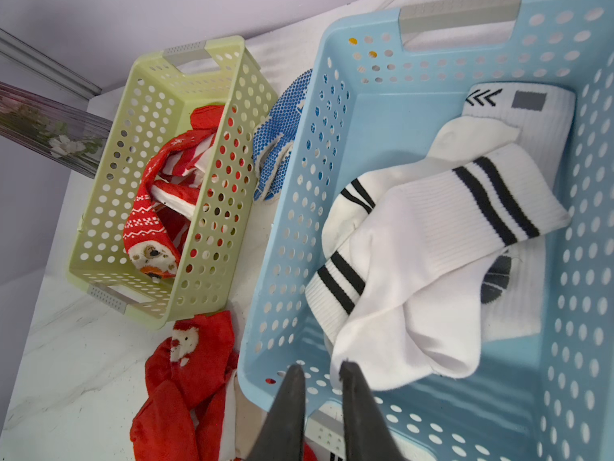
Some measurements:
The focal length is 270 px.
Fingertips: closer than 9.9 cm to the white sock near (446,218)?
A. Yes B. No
B.
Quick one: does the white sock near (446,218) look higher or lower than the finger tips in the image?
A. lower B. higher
B.
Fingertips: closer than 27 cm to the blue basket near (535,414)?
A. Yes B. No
A.
